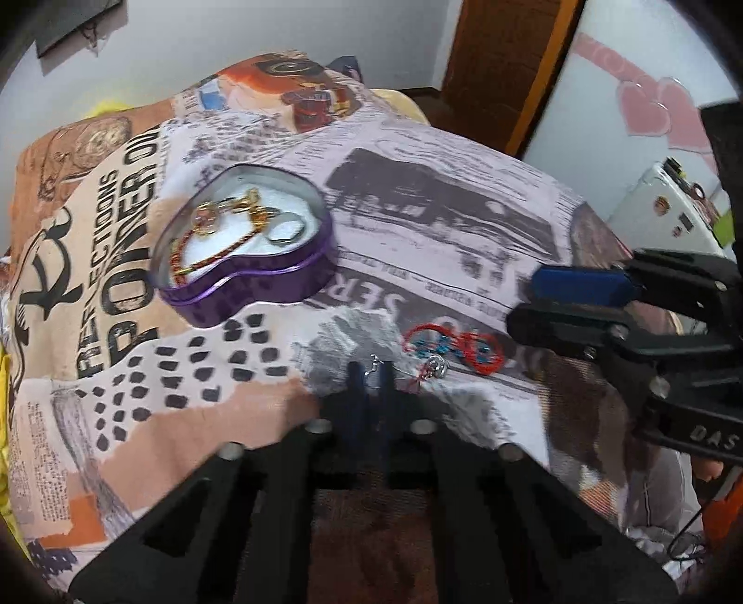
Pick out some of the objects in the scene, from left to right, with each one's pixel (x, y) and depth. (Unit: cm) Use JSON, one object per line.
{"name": "red gold bracelet", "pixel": [205, 220], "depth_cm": 14.3}
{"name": "gold charm", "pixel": [205, 218], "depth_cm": 14.3}
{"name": "purple heart-shaped tin", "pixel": [233, 283], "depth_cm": 12.2}
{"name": "silver ring", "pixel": [283, 217], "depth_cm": 14.0}

